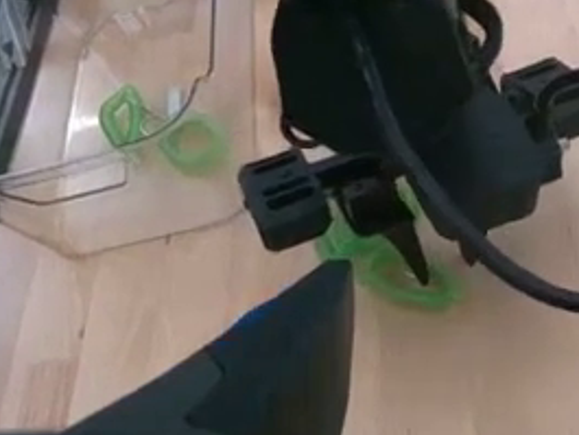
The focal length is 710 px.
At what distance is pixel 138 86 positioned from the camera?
0.58m

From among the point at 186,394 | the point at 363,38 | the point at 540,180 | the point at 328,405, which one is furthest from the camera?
the point at 540,180

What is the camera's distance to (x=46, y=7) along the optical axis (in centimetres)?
66.6

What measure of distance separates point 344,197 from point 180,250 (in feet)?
0.55

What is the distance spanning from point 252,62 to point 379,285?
222 mm

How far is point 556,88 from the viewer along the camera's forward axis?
1.043ft

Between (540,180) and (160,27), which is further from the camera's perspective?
(160,27)

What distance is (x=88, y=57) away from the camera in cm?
61.6

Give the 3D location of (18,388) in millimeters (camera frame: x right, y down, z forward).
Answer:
(-161, 103, 468)

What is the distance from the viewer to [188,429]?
63 mm

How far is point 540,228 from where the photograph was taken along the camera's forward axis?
39.0 centimetres

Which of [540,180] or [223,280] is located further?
[223,280]

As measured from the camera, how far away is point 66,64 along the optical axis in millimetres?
622

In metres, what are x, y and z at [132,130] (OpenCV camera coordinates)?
(-0.111, -0.064, 0.544)

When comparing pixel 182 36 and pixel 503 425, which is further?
pixel 182 36

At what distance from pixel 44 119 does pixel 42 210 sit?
15.9 cm

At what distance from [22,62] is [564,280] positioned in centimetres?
48.2

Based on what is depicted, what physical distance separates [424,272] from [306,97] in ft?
0.57

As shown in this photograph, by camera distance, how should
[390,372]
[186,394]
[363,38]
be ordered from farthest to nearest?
[390,372]
[363,38]
[186,394]

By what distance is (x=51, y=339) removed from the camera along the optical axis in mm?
478

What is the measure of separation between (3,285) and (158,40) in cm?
22.1

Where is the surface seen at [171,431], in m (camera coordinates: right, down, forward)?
(-0.009, 0.018, 0.063)

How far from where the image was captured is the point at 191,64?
0.57 m
